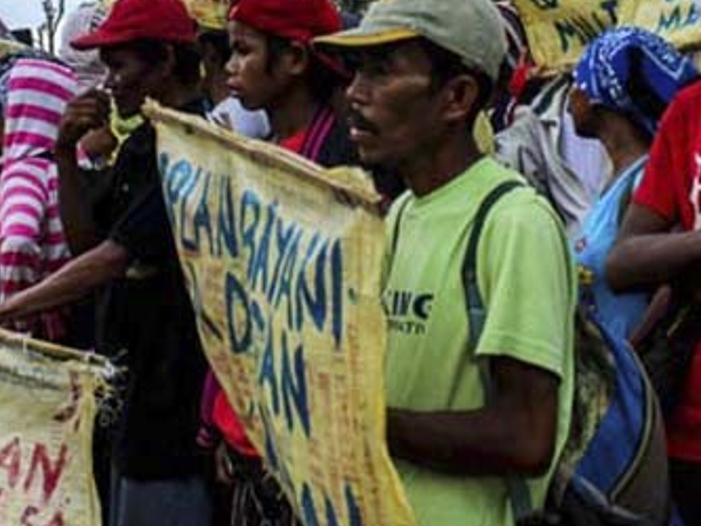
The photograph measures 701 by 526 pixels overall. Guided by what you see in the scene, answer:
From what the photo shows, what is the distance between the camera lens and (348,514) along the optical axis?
102 inches

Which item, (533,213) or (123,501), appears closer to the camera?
(533,213)

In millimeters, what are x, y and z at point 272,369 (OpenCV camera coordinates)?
(-124, 170, 2855)

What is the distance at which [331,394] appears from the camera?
2605 millimetres

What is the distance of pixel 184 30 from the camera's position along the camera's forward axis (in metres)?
4.54

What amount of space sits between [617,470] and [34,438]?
2.33m

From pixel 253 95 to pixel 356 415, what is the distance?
72.8 inches

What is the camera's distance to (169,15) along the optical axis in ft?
14.8

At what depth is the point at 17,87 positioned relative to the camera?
5.38m

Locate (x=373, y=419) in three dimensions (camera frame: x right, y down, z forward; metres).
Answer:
(0.03, 0.22, 2.49)

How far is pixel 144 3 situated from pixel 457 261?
1.93 metres

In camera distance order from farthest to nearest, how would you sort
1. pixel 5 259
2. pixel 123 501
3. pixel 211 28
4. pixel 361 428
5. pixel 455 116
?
1. pixel 211 28
2. pixel 5 259
3. pixel 123 501
4. pixel 455 116
5. pixel 361 428

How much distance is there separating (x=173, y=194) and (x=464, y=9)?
2.46ft

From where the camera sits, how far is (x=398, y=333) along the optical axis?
2874 millimetres

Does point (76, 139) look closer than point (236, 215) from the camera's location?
No

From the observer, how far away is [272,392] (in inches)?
113

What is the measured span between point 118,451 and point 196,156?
1.37 meters

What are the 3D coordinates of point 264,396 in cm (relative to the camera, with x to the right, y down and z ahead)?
(-14, 22, 291)

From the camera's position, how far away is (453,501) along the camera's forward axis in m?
2.79

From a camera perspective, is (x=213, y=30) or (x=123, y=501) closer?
(x=123, y=501)

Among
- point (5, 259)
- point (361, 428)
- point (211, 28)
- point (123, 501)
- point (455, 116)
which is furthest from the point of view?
point (211, 28)

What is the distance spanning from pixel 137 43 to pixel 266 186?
1.68m

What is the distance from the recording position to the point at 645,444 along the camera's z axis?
2880 mm
